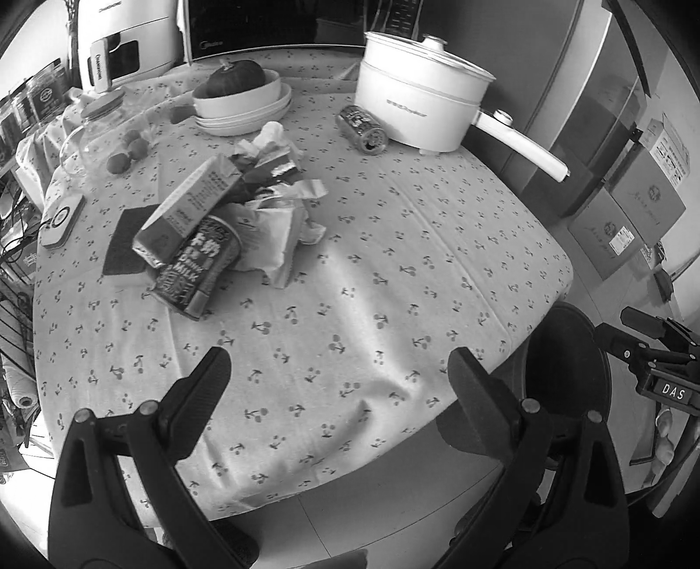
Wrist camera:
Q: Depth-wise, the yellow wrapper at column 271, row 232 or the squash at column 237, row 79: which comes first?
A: The yellow wrapper.
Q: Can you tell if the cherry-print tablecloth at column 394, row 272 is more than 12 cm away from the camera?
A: Yes.
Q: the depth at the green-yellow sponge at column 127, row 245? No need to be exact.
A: 21 cm.
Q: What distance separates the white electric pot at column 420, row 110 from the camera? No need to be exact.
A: 33 cm.
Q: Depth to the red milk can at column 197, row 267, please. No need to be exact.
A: 19 cm.
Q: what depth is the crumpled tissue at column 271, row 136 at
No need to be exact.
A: 29 cm.
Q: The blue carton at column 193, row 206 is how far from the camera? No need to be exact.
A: 20 cm.
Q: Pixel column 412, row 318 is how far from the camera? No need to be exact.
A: 23 cm.
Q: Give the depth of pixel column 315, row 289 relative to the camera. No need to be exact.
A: 25 cm.
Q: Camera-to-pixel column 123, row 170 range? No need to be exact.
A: 30 cm.
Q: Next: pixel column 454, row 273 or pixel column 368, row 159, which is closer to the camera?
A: Pixel column 454, row 273.
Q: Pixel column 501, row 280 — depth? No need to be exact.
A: 27 cm.
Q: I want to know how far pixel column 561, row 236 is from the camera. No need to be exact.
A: 85 cm.
